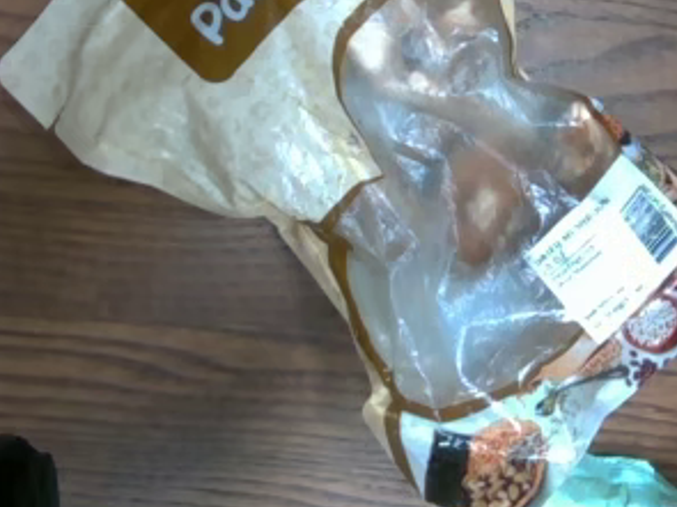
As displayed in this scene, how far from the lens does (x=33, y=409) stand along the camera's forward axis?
25.5 cm

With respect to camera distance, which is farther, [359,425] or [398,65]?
[359,425]

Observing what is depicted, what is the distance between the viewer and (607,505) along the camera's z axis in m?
0.255

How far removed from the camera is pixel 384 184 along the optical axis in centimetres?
21.4

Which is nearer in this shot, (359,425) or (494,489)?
(494,489)

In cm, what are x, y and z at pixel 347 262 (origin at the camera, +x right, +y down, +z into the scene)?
(0.3, 0.3, 22.0)

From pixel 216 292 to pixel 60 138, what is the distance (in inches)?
2.73

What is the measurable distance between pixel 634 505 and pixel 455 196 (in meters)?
0.129

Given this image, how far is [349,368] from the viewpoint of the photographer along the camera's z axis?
26.2 cm

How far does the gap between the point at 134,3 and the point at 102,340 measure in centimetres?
10.9

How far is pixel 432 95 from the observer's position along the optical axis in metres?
0.227

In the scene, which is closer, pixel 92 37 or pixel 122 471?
pixel 92 37

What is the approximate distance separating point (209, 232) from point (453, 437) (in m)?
0.103

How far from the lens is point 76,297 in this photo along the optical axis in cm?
25.1

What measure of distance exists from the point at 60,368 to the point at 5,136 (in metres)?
0.077

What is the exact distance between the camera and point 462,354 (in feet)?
0.742

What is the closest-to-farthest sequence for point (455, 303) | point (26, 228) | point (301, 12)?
point (301, 12), point (455, 303), point (26, 228)

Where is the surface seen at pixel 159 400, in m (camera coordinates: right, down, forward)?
(-0.059, 0.049, 0.258)

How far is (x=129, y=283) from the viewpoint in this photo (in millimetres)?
252

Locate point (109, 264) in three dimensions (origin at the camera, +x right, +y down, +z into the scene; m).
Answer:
(-0.074, 0.003, 0.251)

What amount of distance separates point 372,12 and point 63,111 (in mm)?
94

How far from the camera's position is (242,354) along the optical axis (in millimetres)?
259

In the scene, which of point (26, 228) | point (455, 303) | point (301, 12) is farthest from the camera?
point (26, 228)
